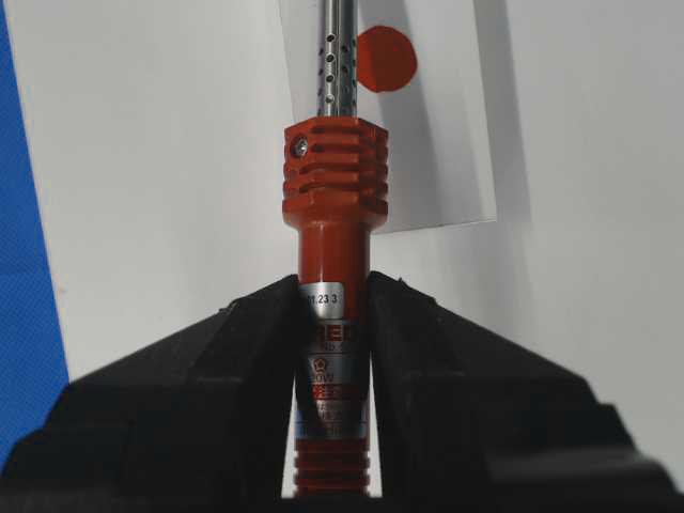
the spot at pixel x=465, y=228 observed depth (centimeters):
22.2
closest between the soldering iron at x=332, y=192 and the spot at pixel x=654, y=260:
soldering iron at x=332, y=192
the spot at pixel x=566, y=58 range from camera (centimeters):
21.9
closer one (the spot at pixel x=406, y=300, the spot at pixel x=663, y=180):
spot at pixel x=406, y=300
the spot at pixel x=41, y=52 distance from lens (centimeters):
22.8
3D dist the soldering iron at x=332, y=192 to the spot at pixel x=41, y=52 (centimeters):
13.5
